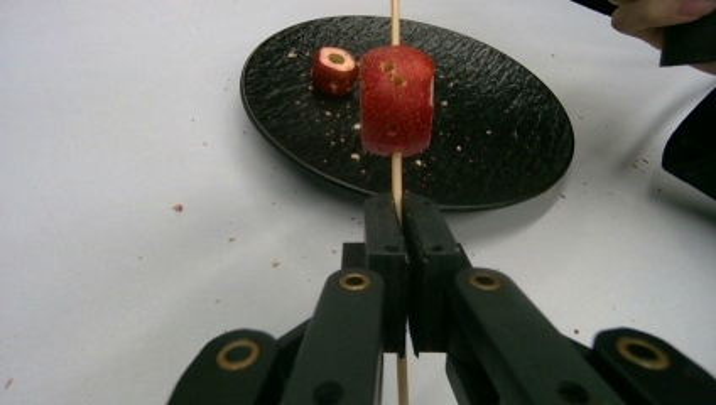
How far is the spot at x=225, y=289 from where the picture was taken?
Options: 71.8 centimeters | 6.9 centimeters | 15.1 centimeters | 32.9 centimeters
15.1 centimeters
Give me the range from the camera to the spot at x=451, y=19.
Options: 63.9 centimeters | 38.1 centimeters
38.1 centimeters
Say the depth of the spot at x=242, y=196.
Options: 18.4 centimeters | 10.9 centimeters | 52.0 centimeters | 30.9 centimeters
18.4 centimeters
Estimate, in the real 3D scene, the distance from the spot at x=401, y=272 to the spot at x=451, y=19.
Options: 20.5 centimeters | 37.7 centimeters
37.7 centimeters
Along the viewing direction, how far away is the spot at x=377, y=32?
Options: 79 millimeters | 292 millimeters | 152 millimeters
292 millimeters
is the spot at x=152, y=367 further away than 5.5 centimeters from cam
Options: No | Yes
Yes
